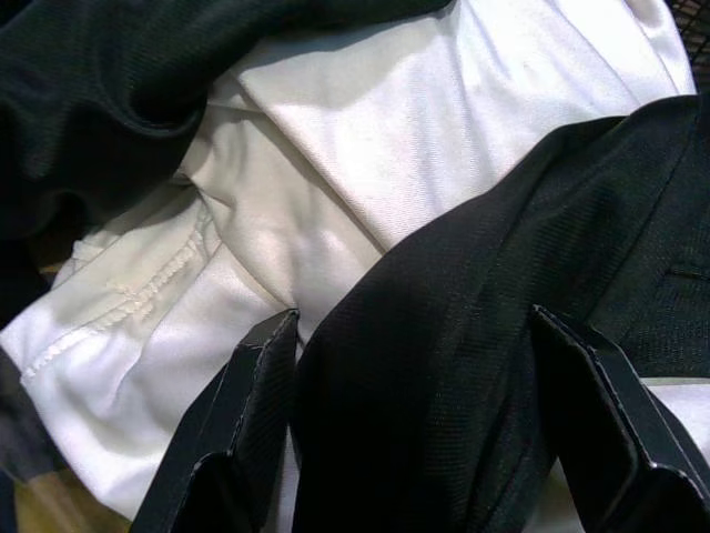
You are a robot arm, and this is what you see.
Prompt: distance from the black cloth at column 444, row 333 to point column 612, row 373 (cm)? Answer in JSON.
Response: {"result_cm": 3.0}

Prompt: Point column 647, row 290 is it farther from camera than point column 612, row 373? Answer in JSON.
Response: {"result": true}

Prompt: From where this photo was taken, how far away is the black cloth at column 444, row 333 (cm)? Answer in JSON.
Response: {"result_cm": 9.0}

